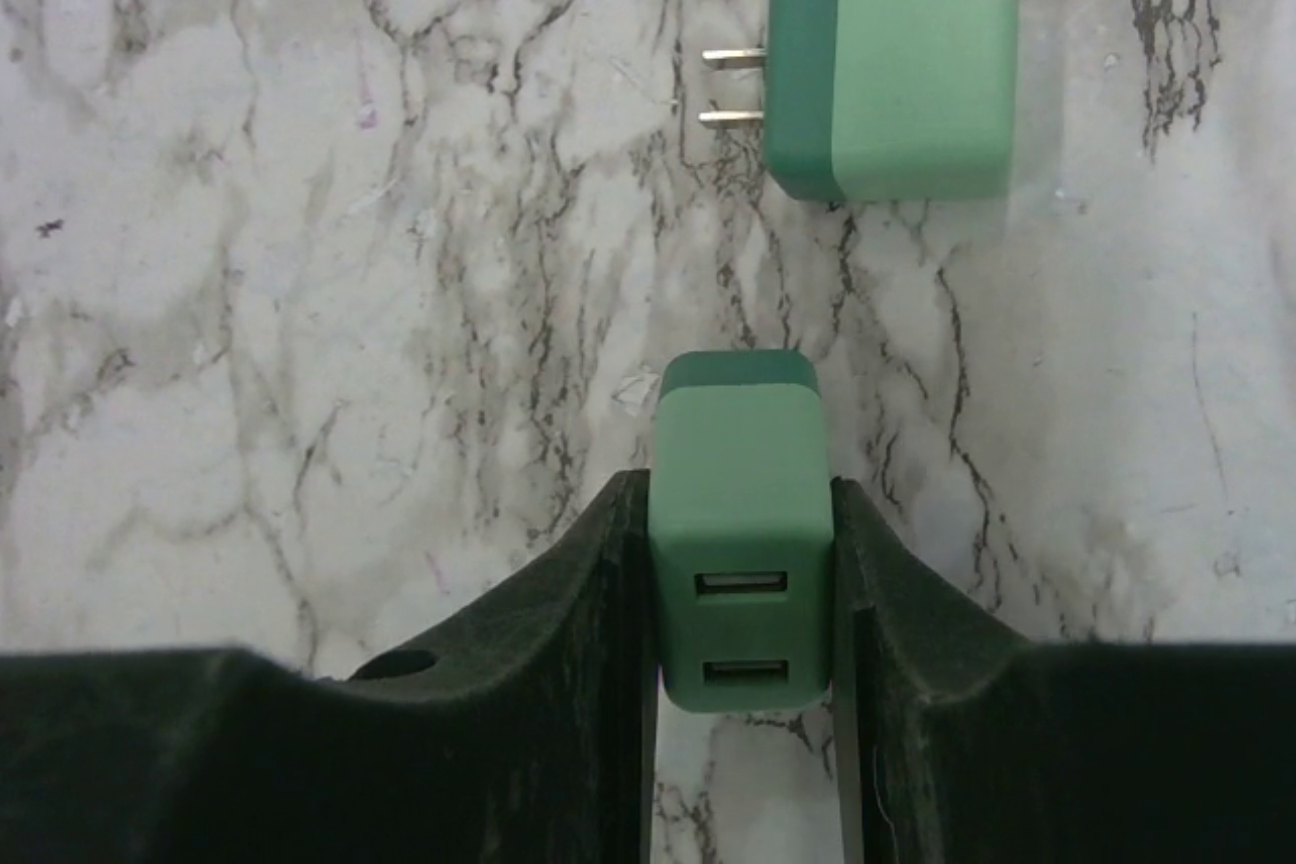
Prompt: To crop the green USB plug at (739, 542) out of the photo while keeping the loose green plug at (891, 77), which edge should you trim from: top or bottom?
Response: bottom

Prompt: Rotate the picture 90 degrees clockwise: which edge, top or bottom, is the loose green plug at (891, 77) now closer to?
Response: bottom

